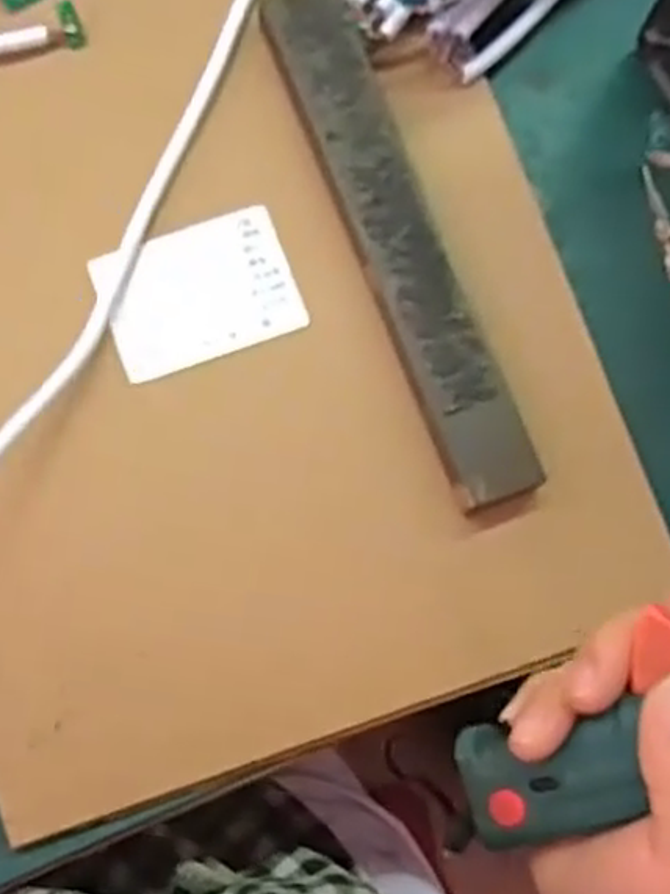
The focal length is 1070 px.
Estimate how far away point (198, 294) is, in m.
0.390
